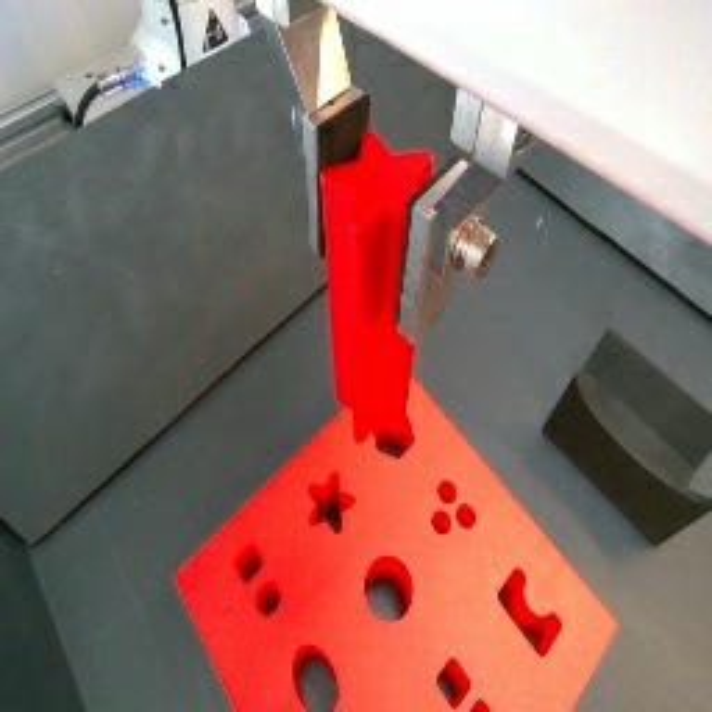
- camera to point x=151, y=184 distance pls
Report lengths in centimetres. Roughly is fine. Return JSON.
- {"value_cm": 40}
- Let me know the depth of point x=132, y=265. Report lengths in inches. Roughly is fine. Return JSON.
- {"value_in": 16}
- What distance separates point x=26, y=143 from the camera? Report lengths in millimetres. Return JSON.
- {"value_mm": 652}
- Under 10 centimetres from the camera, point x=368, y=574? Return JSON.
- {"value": false}
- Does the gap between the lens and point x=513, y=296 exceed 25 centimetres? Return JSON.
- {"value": true}
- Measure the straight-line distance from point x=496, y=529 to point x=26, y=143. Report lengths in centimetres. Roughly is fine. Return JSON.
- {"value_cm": 76}
